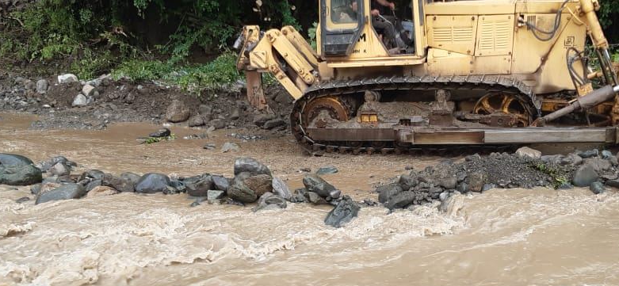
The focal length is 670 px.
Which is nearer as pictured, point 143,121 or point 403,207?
point 403,207

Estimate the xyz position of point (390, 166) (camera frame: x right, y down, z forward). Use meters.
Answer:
(0.96, 0.28, 7.94)

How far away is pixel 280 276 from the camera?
4909 millimetres

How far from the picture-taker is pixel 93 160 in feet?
28.0

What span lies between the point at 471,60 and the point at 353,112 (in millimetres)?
1613

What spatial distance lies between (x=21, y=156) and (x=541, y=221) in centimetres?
605

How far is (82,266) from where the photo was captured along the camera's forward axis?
5.19 metres

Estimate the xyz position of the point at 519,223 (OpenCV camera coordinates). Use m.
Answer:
(1.82, 0.69, 5.76)

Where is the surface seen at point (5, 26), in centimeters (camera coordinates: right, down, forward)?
(-650, -249, 1475)

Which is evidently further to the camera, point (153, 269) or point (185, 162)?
point (185, 162)

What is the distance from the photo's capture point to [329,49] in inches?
327

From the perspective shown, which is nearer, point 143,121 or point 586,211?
point 586,211

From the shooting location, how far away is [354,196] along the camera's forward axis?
6738 millimetres

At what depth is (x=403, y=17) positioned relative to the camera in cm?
859

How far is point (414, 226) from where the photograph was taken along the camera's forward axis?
582cm

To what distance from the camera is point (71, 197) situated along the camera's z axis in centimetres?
681

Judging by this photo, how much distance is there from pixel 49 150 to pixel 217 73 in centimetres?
373

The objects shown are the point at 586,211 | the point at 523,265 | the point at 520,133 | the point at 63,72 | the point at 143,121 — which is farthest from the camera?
the point at 63,72

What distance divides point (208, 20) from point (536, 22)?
24.9ft

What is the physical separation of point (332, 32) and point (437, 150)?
6.39ft

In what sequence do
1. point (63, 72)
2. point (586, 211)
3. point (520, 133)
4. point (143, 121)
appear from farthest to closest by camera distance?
point (63, 72)
point (143, 121)
point (520, 133)
point (586, 211)

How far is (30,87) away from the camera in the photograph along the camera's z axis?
13.0 metres

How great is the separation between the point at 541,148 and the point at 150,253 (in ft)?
15.4
